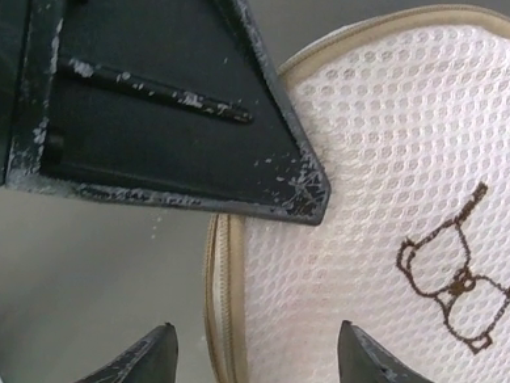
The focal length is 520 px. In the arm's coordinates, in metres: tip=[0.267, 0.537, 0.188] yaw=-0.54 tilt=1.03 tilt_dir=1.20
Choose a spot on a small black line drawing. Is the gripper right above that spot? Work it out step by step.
Small black line drawing: pixel (464, 277)
Where the gripper would land: (257, 336)
Gap right in the picture ≈ 0.060 m
Gap up in the picture ≈ 0.018 m
Picture right, in the arm's axes = (cos(yaw), sin(yaw)) = (cos(-0.54), sin(-0.54)) = (0.858, -0.514)
Picture up, in the arm's axes = (-sin(yaw), cos(yaw)) = (0.514, 0.858)
Move = gap right × picture right + gap up × picture up = 0.060 × (0.858, -0.514) + 0.018 × (0.514, 0.858) = (0.061, -0.015) m
Goal = tip + move = (0.267, 0.537) + (0.061, -0.015) = (0.328, 0.522) m
Length of the move = √(0.061² + (-0.015)²) = 0.063 m
Lined up (within 0.02 m)? 0.063 ≥ 0.02, so no
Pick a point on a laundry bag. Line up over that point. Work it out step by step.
Laundry bag: pixel (441, 184)
Where the gripper would land: (257, 336)
Gap right in the picture ≈ 0.052 m
Gap up in the picture ≈ 0.043 m
Picture right, in the arm's axes = (cos(yaw), sin(yaw)) = (cos(-0.54), sin(-0.54)) = (0.858, -0.514)
Picture up, in the arm's axes = (-sin(yaw), cos(yaw)) = (0.514, 0.858)
Move = gap right × picture right + gap up × picture up = 0.052 × (0.858, -0.514) + 0.043 × (0.514, 0.858) = (0.067, 0.010) m
Goal = tip + move = (0.267, 0.537) + (0.067, 0.010) = (0.334, 0.547) m
Length of the move = √(0.067² + 0.010²) = 0.068 m
Lined up before moving (within 0.02 m)? 0.068 ≥ 0.02, so no
